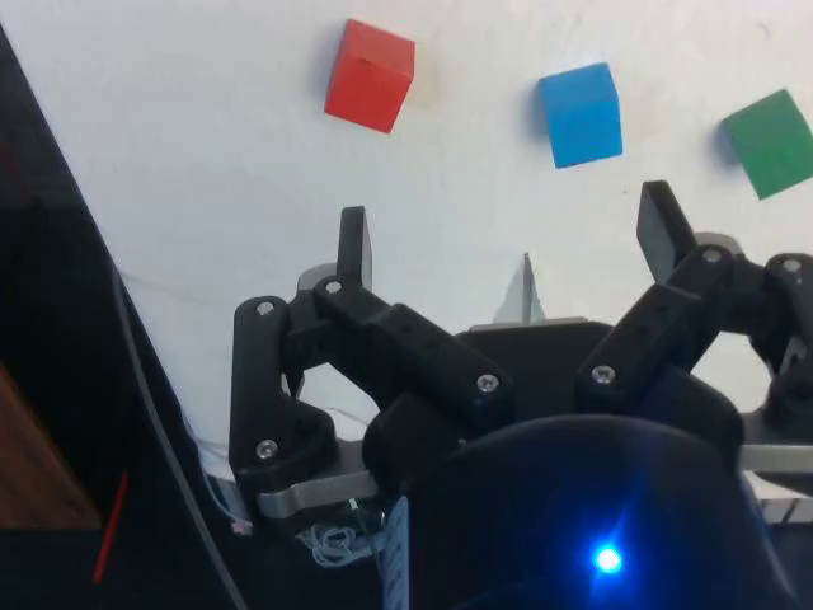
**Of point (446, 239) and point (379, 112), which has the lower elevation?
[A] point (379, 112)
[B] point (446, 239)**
B

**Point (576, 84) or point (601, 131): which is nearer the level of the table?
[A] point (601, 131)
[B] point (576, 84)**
B

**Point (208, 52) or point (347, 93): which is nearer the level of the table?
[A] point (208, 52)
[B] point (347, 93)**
A

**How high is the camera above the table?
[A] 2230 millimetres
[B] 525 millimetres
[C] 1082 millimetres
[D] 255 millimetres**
B

